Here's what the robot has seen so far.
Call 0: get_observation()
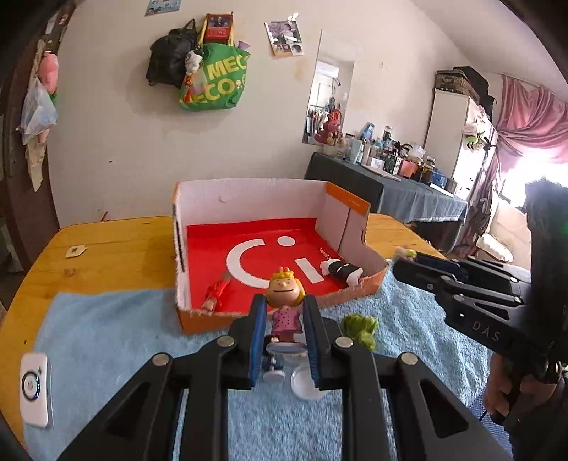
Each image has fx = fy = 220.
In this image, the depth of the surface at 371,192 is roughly 97.1 cm.
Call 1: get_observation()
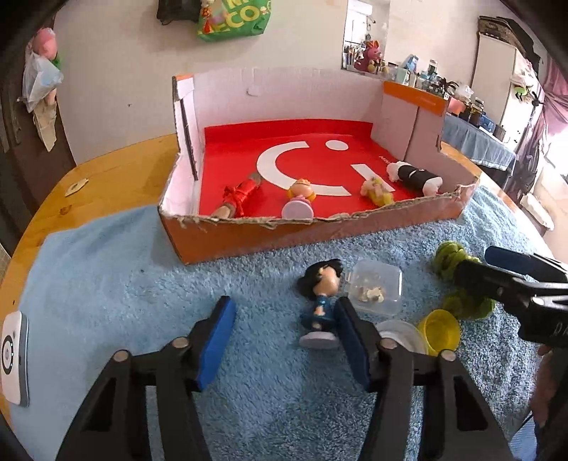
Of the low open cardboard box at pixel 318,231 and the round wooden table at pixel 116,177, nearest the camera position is the low open cardboard box.
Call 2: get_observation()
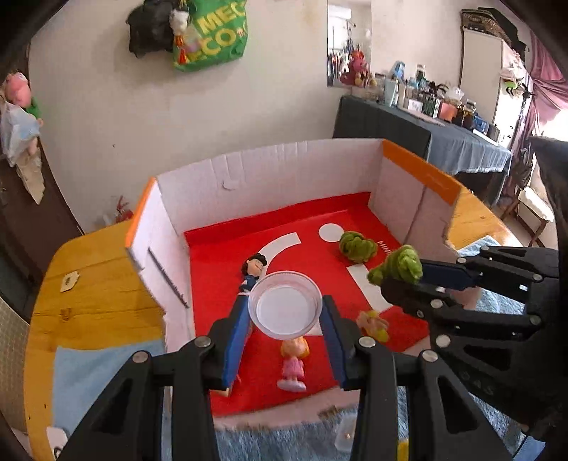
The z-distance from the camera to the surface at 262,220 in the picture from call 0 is 41.0 cm.
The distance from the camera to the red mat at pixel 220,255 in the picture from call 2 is 25.2 cm.
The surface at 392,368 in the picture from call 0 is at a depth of 6.4 cm.
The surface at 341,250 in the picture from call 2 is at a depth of 24.1 cm.
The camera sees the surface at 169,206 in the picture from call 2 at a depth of 22.1 cm.
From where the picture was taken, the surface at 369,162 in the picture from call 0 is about 122.8 cm away.
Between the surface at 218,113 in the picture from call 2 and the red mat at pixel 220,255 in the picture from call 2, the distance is 97.5 cm.
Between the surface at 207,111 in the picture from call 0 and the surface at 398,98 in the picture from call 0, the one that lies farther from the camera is the surface at 398,98 in the picture from call 0.
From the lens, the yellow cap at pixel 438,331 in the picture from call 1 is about 10.7 cm away.
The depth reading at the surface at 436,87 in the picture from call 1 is 73.6 cm.
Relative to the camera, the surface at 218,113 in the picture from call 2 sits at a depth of 91.4 cm.
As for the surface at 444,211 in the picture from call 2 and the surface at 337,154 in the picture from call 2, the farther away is the surface at 337,154 in the picture from call 2.
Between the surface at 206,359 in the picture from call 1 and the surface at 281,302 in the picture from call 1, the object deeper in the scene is the surface at 281,302 in the picture from call 1.
